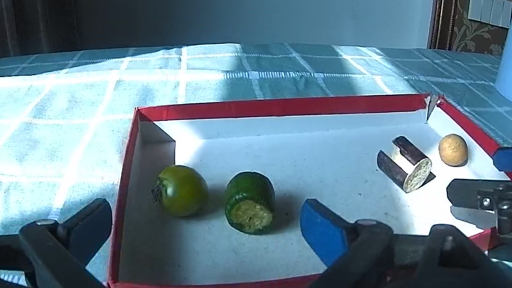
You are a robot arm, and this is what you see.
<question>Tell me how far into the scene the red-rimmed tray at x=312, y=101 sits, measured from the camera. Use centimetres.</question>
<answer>32.8 cm</answer>
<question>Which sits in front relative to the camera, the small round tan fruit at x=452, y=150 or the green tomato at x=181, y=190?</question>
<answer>the green tomato</answer>
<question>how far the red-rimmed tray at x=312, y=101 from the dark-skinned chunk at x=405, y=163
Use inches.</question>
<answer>4.4 in</answer>
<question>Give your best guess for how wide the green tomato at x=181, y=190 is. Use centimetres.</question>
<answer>3.6 cm</answer>
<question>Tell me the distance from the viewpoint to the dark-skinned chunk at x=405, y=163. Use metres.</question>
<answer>0.245 m</answer>
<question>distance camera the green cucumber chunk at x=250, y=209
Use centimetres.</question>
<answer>21.4 cm</answer>
